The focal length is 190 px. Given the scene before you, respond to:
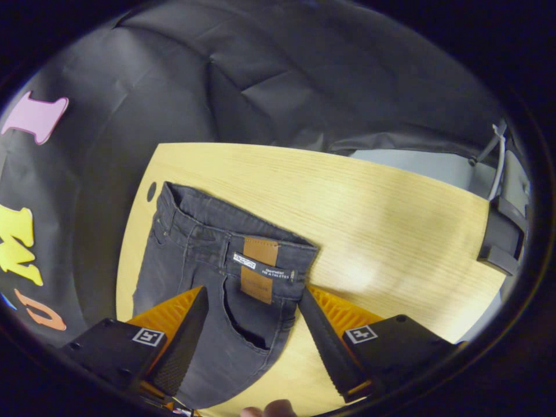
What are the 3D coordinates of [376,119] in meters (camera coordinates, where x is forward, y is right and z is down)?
(0.666, 0.469, -0.459)

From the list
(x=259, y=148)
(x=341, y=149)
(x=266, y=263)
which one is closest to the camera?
(x=266, y=263)

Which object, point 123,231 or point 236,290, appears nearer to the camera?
point 236,290

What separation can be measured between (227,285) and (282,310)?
0.223ft

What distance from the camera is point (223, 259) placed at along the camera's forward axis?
18.4 centimetres

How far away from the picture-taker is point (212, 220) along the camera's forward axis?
0.679 ft

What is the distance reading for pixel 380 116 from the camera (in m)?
0.645

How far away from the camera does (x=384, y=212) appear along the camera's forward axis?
0.129 m

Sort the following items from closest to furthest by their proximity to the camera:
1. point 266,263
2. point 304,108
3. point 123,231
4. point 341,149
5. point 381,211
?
1. point 381,211
2. point 266,263
3. point 123,231
4. point 304,108
5. point 341,149

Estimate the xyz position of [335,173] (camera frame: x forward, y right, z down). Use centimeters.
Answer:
(15.6, 5.1, -3.5)

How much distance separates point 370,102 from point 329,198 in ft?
2.420

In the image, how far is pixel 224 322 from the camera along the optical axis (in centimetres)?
16.1

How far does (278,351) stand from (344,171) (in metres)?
0.201

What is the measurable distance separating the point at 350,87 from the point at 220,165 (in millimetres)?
651

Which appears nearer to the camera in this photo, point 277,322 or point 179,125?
point 277,322

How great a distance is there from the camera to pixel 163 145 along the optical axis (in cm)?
41.8

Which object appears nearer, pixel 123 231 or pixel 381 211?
pixel 381 211

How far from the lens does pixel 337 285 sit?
0.432 feet

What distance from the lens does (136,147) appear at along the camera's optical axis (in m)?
0.411

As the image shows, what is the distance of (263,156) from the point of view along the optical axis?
20.2 centimetres

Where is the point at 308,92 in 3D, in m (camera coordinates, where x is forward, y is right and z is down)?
(0.594, 0.140, -0.520)

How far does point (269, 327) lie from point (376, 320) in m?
0.103

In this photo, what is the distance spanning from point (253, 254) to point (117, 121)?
22.47 inches
